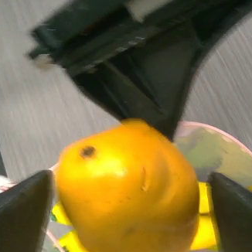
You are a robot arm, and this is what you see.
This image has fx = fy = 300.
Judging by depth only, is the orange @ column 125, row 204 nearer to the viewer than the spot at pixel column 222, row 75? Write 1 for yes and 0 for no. 1
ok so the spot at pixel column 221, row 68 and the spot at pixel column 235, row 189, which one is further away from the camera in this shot spot at pixel column 221, row 68
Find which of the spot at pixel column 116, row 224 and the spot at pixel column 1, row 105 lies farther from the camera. spot at pixel column 1, row 105
